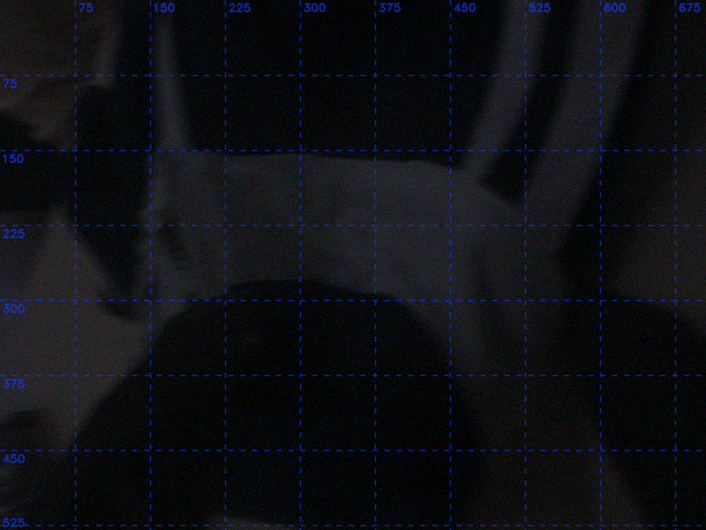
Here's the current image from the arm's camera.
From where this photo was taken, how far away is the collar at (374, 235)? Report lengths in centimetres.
Approx. 10.5 cm
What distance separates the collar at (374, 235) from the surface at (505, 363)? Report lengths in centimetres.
Approx. 4.0 cm
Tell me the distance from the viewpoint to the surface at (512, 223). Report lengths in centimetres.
Approx. 8.3 cm
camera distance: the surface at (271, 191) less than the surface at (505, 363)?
Nope
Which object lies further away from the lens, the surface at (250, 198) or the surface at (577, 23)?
The surface at (250, 198)
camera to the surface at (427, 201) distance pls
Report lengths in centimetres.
Approx. 9.4 cm
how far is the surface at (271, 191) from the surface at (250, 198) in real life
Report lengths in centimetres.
Approx. 0.6 cm
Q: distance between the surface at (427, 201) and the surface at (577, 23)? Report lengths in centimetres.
Approx. 4.0 cm
